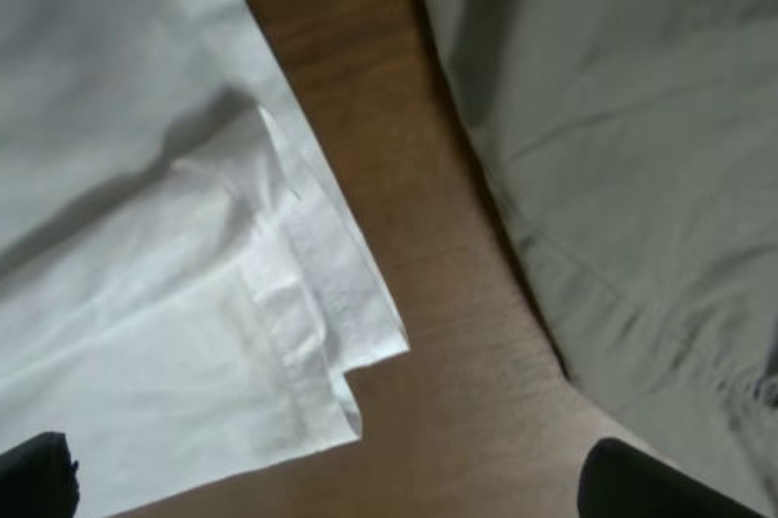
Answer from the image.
I'd like the distance from the camera to the white cloth at x=86, y=272.
(a) 33.7 centimeters
(b) 22.0 centimeters
(b)
Left or right: which way must the jaws travel to line up with the white cloth at x=86, y=272?
(a) right
(b) left
(b)
